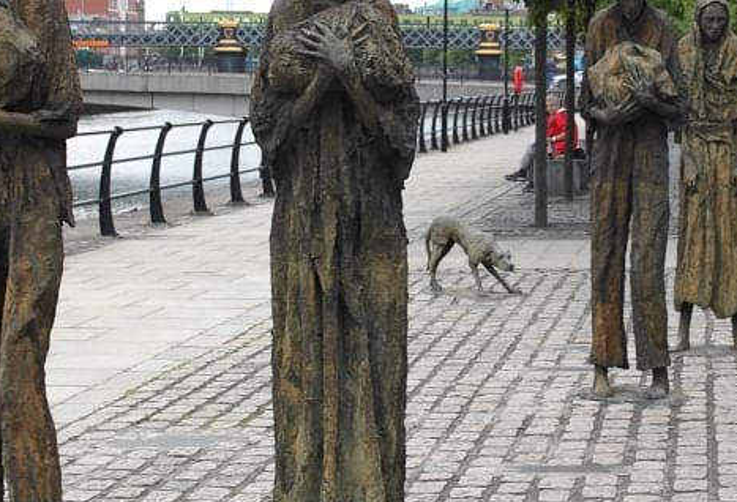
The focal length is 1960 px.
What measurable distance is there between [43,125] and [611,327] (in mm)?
4445

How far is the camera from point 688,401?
994cm

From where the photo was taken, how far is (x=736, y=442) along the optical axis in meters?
8.74

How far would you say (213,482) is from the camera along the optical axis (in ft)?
26.3

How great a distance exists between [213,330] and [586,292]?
349cm

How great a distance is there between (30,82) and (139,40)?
73310 millimetres

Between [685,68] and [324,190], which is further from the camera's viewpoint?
[685,68]

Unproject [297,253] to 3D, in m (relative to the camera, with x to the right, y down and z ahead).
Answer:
(-0.21, 0.01, 5.78)

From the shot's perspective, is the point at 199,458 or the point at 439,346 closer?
the point at 199,458

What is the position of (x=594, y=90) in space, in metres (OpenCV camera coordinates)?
(1.15, -0.82, 9.93)

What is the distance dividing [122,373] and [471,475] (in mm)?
3565

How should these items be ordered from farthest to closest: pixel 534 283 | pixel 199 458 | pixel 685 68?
pixel 534 283
pixel 685 68
pixel 199 458

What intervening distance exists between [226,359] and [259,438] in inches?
108

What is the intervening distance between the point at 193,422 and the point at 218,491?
5.58 feet

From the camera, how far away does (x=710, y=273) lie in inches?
466

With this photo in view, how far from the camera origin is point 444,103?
4297 cm

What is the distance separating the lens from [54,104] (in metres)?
6.31

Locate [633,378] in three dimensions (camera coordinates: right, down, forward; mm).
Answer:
(1462, 701, 10776)

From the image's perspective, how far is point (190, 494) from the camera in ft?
25.5

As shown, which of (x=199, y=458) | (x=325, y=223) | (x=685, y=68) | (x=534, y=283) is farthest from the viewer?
(x=534, y=283)

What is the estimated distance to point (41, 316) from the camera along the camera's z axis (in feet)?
20.6

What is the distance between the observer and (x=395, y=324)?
5.82m
